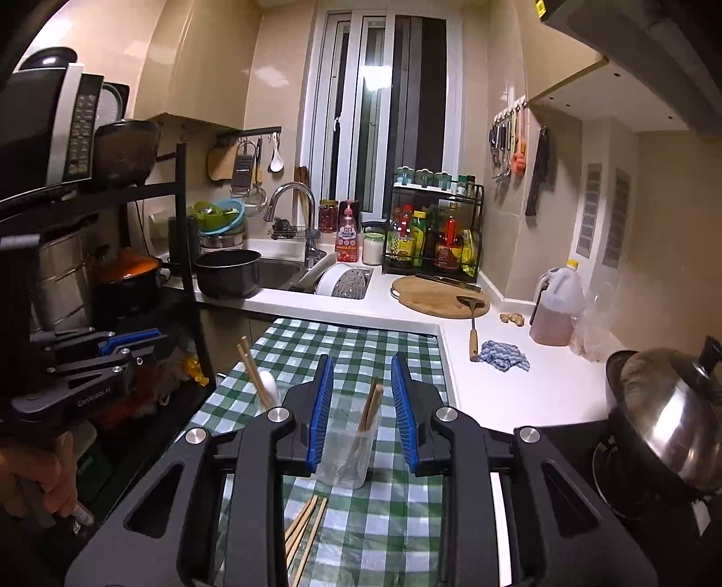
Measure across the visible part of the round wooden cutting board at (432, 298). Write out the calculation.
Actual span ≈ 33.8 cm
Edges: (391, 288), (487, 311)
Span in pixels = √((487 − 391)² + (311 − 288)²) = 99 px
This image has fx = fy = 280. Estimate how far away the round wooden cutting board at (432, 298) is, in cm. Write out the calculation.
Depth = focal length × actual span / span in pixels = 280 × 33.8 / 99 = 95.6 cm
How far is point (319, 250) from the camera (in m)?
1.18
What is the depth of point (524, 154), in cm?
65.8
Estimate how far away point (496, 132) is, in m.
0.85
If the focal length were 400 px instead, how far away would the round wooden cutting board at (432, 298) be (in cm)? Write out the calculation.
Depth = focal length × actual span / span in pixels = 400 × 33.8 / 99 = 136.6 cm
